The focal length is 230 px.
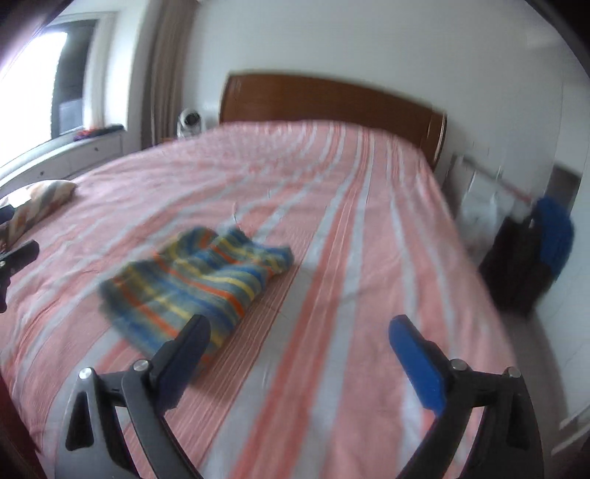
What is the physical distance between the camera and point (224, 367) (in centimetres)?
23.2

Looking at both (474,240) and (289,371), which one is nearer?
(289,371)

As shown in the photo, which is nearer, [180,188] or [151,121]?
[180,188]

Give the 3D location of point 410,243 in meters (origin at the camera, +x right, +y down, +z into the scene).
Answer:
(0.287, -0.023, 0.528)

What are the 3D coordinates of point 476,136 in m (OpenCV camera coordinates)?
(1.397, -0.909, 1.184)

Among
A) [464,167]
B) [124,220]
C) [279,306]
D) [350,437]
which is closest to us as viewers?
[350,437]

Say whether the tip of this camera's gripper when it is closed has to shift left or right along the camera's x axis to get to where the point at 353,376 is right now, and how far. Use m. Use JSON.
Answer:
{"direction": "right", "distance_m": 0.068}

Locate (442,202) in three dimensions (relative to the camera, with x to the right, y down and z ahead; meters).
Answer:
(0.756, -0.262, 1.000)

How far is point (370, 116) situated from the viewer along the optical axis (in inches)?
52.46

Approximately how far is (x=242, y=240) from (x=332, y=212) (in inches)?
12.01

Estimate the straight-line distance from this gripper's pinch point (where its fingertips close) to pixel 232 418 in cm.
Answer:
15.9

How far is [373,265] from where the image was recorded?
440 mm

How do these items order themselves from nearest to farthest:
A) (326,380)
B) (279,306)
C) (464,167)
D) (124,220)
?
(326,380)
(279,306)
(124,220)
(464,167)

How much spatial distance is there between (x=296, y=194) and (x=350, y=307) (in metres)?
0.448

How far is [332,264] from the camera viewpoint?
0.431 meters

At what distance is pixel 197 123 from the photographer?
174.9 centimetres

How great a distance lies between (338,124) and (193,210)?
1195mm

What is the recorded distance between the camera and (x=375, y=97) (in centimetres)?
125.9

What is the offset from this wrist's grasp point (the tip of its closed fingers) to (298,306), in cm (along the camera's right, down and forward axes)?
(0.0, 4.3, 20.3)

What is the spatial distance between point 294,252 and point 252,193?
299 millimetres

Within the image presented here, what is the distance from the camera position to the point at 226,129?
1.526 m

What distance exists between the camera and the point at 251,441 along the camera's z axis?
16.4 cm

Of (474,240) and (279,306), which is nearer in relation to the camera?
(279,306)

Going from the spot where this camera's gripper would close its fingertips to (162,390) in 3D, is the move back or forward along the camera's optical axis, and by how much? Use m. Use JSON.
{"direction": "back", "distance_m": 0.074}

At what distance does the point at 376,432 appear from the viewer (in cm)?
19.0

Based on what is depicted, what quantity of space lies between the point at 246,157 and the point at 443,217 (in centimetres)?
96.2

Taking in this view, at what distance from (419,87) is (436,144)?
472mm
